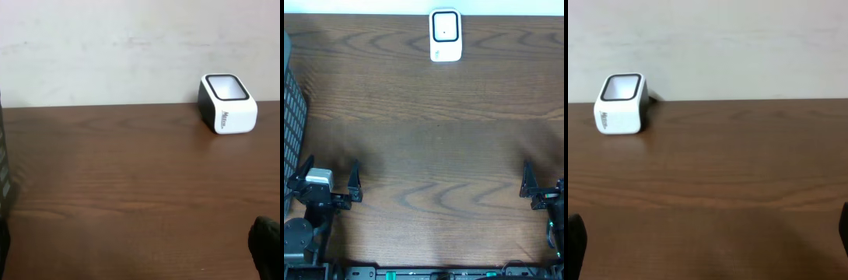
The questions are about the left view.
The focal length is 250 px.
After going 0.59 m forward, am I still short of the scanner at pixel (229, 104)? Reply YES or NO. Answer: NO
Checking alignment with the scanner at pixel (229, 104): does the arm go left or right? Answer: right
